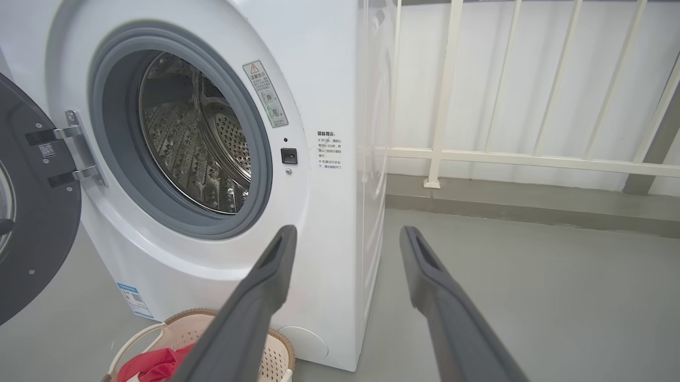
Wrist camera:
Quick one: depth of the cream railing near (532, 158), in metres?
1.033 m
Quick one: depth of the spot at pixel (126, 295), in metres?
0.613 m
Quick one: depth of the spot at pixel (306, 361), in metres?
0.545 m
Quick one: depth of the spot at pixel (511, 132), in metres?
1.066 m
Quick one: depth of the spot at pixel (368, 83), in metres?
0.315 m
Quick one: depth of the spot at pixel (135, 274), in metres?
0.556 m
